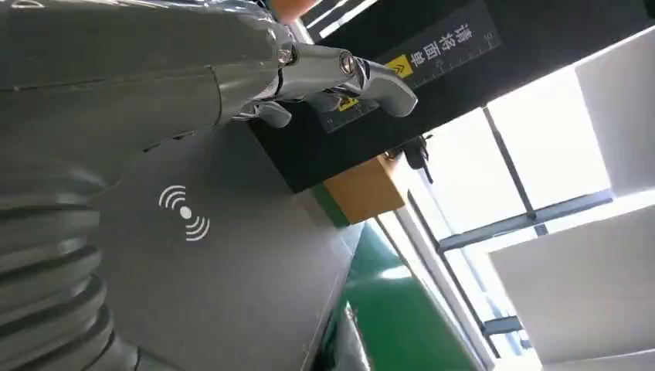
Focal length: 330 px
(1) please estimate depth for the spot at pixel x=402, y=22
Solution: 33.0 cm
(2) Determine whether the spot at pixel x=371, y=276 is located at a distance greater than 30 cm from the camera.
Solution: Yes
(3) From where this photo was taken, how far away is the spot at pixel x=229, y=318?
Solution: 29.2 cm
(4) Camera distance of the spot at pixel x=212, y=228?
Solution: 32.0 cm
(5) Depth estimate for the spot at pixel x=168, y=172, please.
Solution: 30.4 cm
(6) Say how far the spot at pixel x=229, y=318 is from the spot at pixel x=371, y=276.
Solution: 34.2 cm
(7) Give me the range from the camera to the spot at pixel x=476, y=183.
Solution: 234.7 cm
